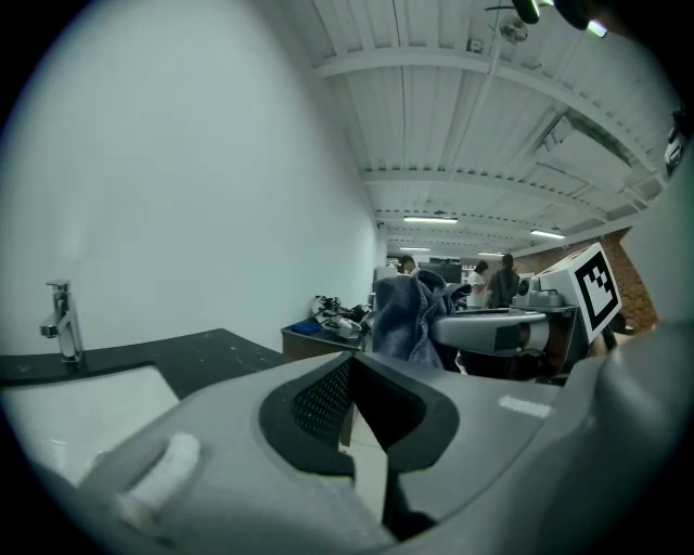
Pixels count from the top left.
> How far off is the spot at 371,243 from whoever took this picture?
350.9 cm
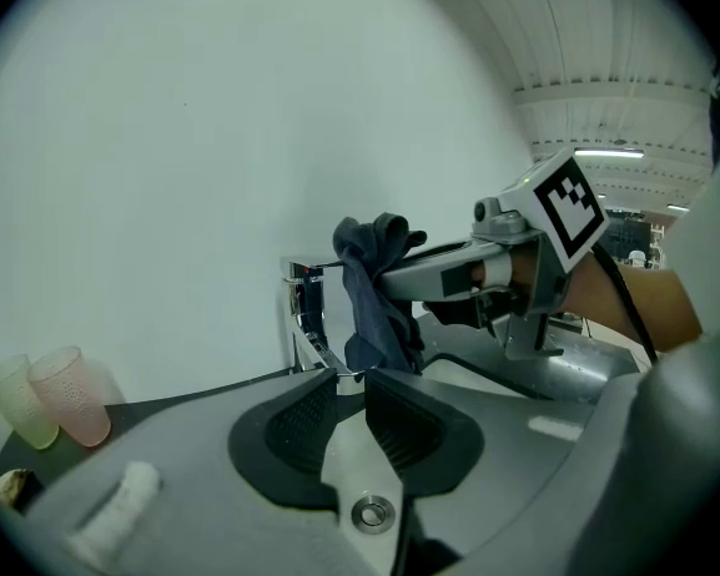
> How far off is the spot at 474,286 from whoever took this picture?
13.4 cm
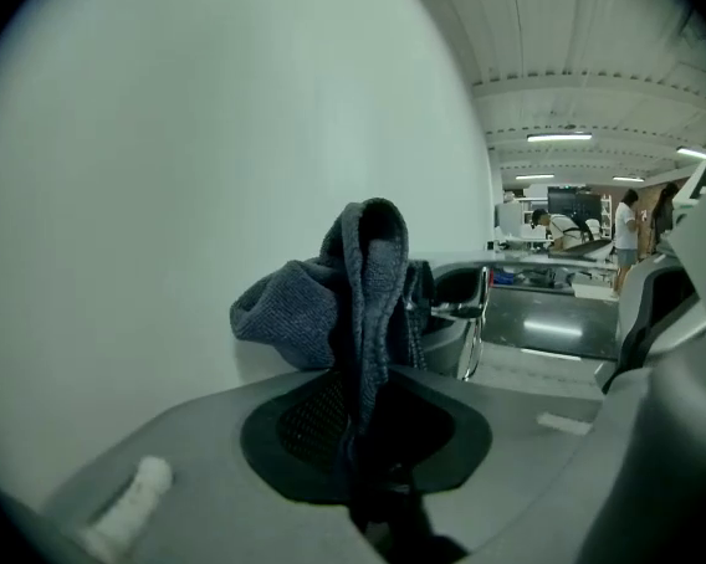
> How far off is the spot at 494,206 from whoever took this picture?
295.2 cm
